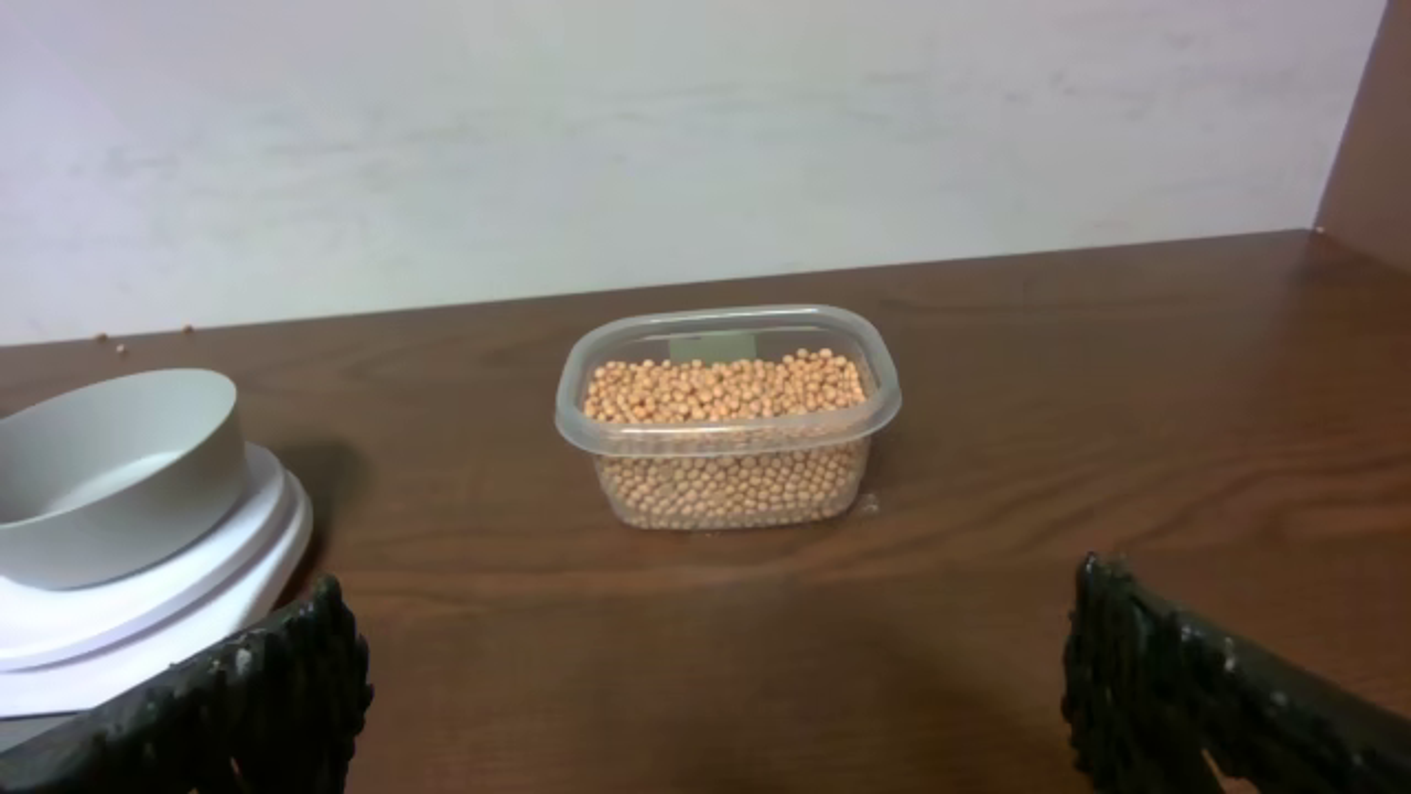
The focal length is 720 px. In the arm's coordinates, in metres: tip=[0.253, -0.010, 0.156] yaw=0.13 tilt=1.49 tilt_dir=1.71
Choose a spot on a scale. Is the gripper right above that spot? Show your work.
Scale: pixel (190, 585)
Where the gripper would land: below the image
Gap right in the image ~ -0.227 m
Gap up in the image ~ 0.154 m
Image right, in the arm's axes = (cos(yaw), sin(yaw)) = (cos(0.13), sin(0.13)) = (0.992, 0.130)
Image up, in the arm's axes = (-sin(yaw), cos(yaw)) = (-0.130, 0.992)
Move = gap right * image right + gap up * image up = -0.227 * (0.992, 0.130) + 0.154 * (-0.130, 0.992) = (-0.245, 0.123) m
Target = tip + move = (0.253, -0.010) + (-0.245, 0.123) = (0.008, 0.113) m
Distance to move = sqrt((-0.245)**2 + 0.123**2) = 0.274 m
Lined up (within 0.02 m)? 0.274 >= 0.02, so no
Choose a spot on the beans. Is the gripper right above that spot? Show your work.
Beans: pixel (724, 393)
Where the gripper would land: below the image
Gap right in the image ~ 0.003 m
Gap up in the image ~ 0.244 m
Image right, in the arm's axes = (cos(yaw), sin(yaw)) = (cos(0.13), sin(0.13)) = (0.992, 0.130)
Image up, in the arm's axes = (-sin(yaw), cos(yaw)) = (-0.130, 0.992)
Move = gap right * image right + gap up * image up = 0.003 * (0.992, 0.130) + 0.244 * (-0.130, 0.992) = (-0.029, 0.242) m
Target = tip + move = (0.253, -0.010) + (-0.029, 0.242) = (0.224, 0.232) m
Distance to move = sqrt((-0.029)**2 + 0.242**2) = 0.244 m
Lined up (within 0.02 m)? 0.244 >= 0.02, so no
